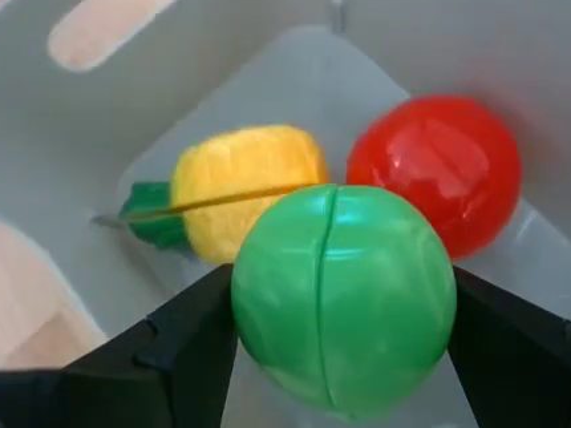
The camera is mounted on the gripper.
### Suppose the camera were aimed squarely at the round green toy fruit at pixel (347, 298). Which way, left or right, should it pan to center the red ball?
right

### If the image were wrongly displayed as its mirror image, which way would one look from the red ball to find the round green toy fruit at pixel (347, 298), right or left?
right

